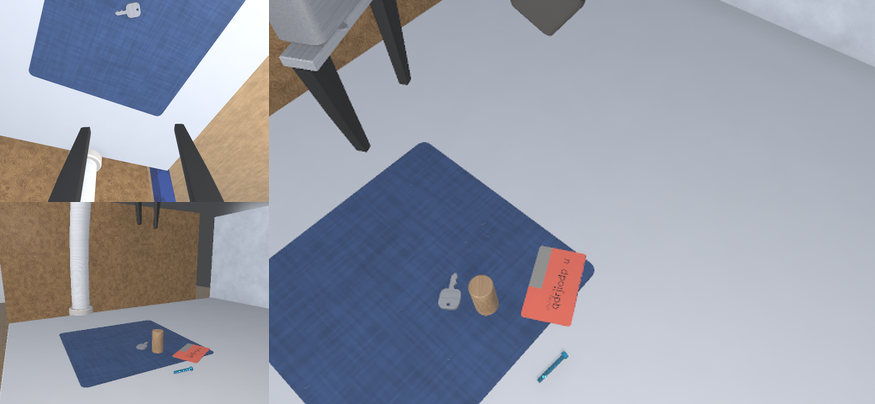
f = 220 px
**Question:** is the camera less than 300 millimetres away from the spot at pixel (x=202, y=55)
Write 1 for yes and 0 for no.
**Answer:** 0

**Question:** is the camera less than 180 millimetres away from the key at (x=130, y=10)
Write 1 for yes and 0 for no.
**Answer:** 0

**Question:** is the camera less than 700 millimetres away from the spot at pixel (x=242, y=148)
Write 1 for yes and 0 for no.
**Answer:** 0

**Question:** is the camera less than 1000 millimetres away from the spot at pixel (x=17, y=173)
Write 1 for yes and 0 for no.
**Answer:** 1

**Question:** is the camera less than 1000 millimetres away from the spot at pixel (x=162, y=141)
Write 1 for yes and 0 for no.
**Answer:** 1

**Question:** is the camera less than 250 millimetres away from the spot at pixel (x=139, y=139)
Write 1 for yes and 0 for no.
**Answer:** 0

